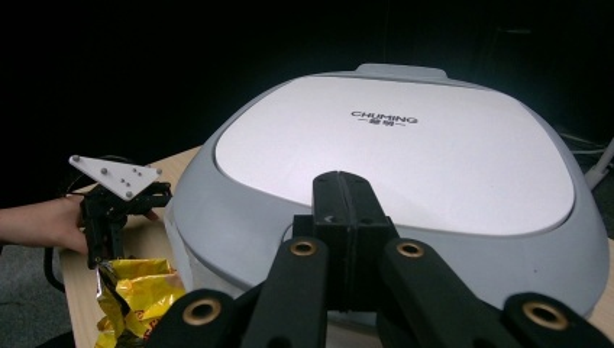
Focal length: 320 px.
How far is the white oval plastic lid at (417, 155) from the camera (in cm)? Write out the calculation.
Physical span: about 15.9 cm
Edges: (221, 136), (566, 170)
Span in pixels = sqrt((566 - 221)^2 + (170 - 136)^2) = 347 px
Distance = focal length * physical span / span in pixels = 320 * 15.9 / 347 = 14.7 cm
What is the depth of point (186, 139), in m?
1.04
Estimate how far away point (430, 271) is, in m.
0.06
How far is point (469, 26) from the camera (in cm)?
145.8
